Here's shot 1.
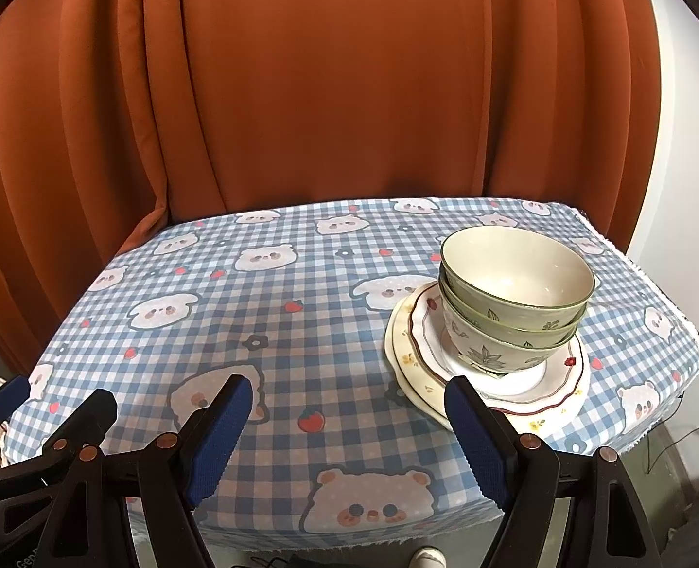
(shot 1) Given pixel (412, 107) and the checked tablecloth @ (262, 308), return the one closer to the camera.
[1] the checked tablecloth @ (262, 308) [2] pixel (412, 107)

1

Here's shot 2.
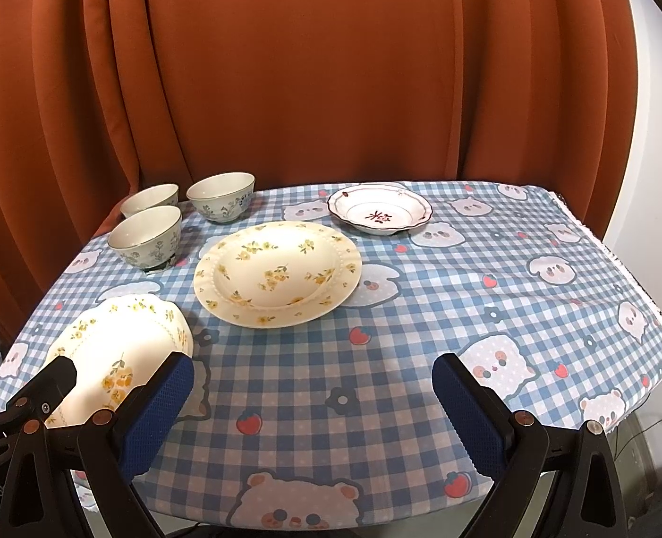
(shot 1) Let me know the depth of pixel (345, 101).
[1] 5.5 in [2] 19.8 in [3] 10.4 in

2

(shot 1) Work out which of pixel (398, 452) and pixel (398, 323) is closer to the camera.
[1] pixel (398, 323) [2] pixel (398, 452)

2

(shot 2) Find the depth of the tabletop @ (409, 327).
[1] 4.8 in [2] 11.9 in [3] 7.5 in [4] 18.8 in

2

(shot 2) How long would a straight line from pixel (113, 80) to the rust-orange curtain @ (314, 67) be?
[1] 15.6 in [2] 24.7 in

1

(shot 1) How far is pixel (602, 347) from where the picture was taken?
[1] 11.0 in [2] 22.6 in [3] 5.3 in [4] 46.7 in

1

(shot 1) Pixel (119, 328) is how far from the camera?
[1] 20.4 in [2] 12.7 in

2

